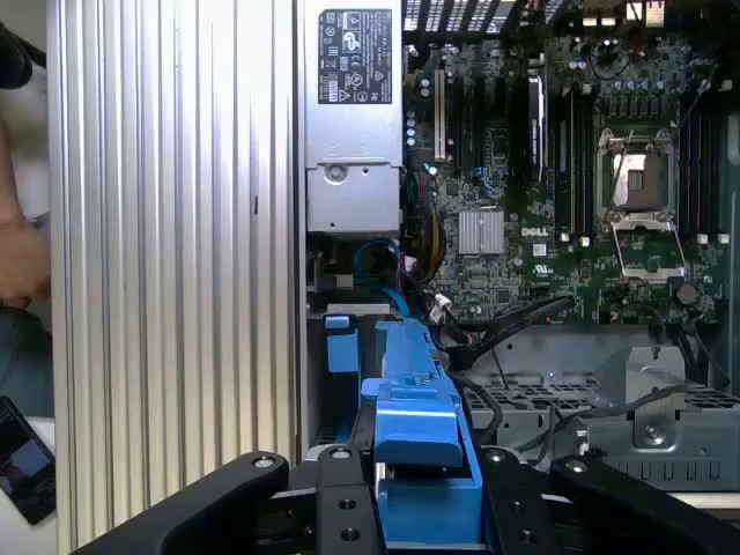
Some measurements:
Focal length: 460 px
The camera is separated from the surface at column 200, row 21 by 46.8cm.
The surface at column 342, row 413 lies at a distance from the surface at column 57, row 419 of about 31.4cm.
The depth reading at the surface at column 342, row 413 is 41.6cm.
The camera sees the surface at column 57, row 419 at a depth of 47.9cm.
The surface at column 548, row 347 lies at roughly 46.9cm from the camera.
